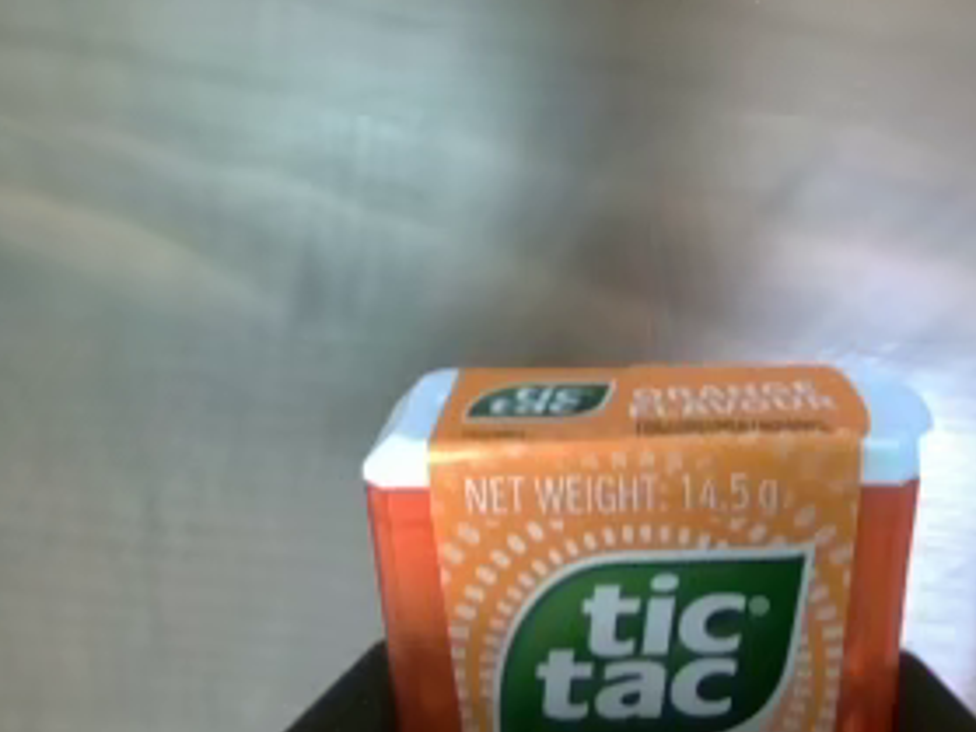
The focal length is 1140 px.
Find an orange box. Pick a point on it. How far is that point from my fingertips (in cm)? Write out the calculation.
Where the fingertips would meet: at (625, 720), depth ≈ 9.6 cm
Orange box: at (641, 520), depth ≈ 7.5 cm
Forward = object depth - fingertip depth = 7.5 - 9.6 = -2.1 cm
Right of the fingertips ≈ 0.1 cm
Down from the fingertips ≈ -2.1 cm
Total distance = sqrt(forward^2 + right^2 + down^2) = sqrt((-2.1)^2 + 0.1^2 + (-2.1)^2) = 3.0 cm
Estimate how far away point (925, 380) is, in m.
0.160
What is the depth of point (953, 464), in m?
0.162
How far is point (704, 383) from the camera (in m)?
0.082
